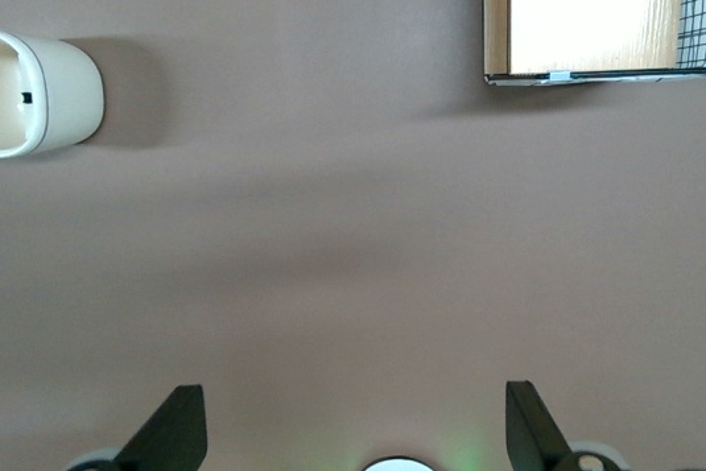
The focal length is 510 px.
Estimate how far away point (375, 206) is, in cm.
66.7
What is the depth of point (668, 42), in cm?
46.2
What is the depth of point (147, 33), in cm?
62.2
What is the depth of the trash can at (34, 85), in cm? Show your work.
True size ≈ 11.8 cm
Edges: (34, 37), (34, 152)
Apparent size = 152 - 37 = 115 px
Distance from the camera = focal length · true size / apparent size = 510 · 11.8 / 115 = 52.3 cm
